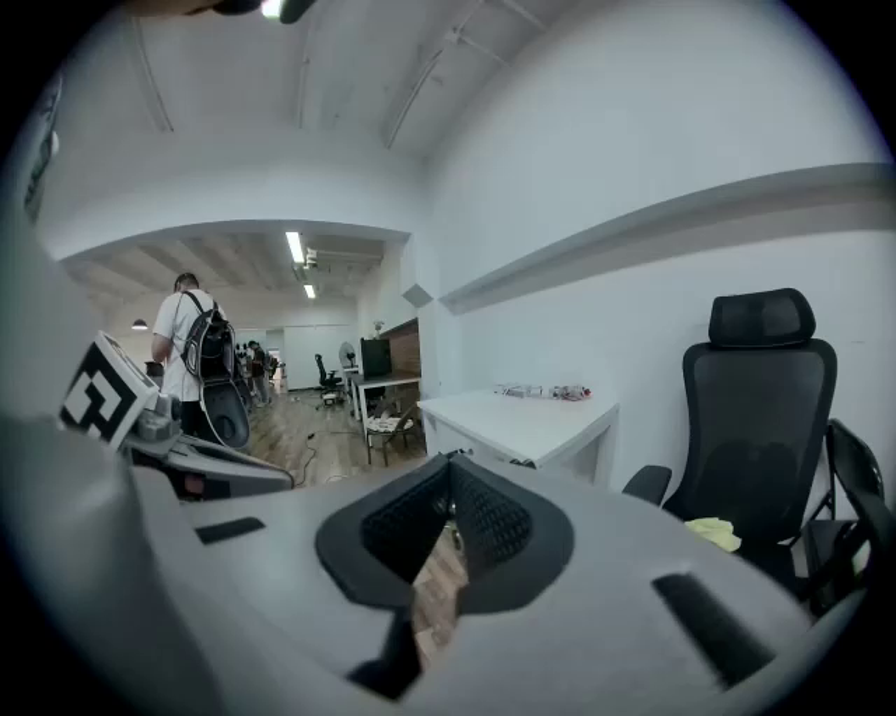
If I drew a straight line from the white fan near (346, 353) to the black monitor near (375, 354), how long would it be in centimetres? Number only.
314
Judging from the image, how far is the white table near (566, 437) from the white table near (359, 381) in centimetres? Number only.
234
